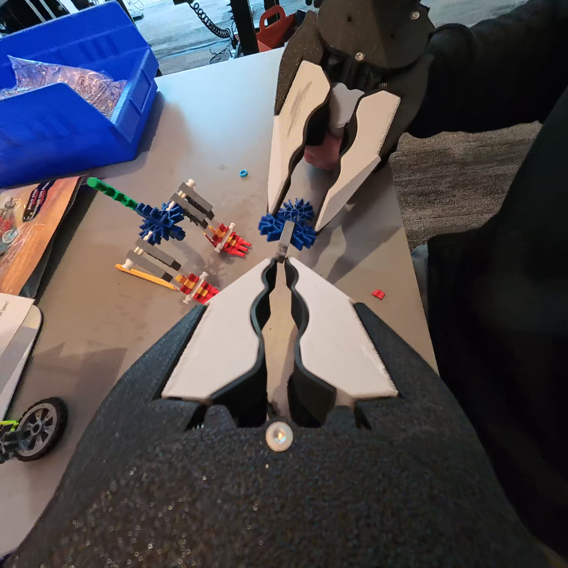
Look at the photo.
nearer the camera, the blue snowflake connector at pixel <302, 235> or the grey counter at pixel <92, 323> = The blue snowflake connector.
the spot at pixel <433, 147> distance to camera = 118.7 cm.
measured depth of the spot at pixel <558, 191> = 15.8 cm.
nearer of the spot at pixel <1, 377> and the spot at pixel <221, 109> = The spot at pixel <1, 377>.
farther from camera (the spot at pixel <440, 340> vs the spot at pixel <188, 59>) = The spot at pixel <188, 59>.
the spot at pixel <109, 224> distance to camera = 29.9 cm.
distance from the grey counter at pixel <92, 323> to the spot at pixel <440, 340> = 37.1 cm.
